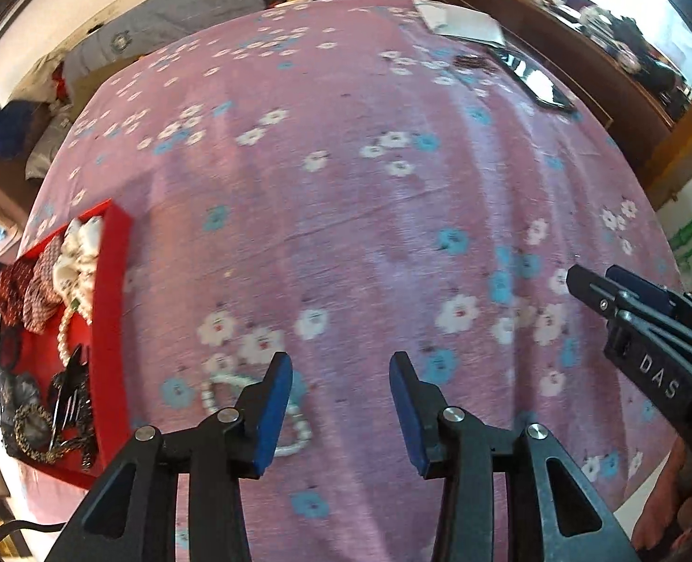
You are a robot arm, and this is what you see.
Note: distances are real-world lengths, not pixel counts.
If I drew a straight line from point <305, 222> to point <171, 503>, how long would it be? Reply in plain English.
Approximately 182 mm.
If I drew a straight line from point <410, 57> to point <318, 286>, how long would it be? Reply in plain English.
Approximately 325 mm.
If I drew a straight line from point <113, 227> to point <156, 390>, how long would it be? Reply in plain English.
Approximately 139 mm.
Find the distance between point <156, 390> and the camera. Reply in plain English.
I'd say 160 mm.
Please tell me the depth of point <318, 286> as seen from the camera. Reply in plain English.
It's roughly 182 mm from the lens.
